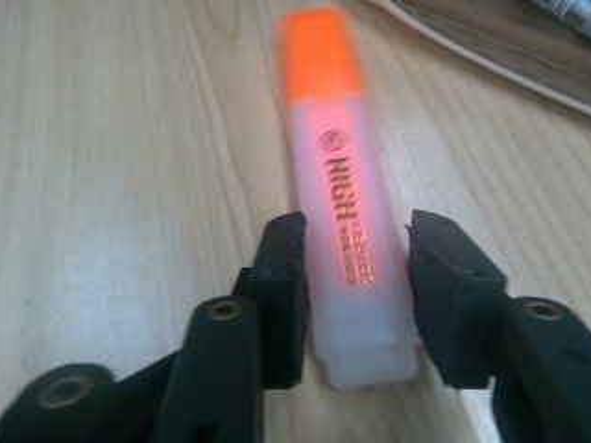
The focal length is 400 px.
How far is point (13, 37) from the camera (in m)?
0.16
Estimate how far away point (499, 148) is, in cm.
12.7
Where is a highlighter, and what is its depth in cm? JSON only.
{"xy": [364, 340], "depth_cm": 8.1}
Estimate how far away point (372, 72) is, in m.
0.14
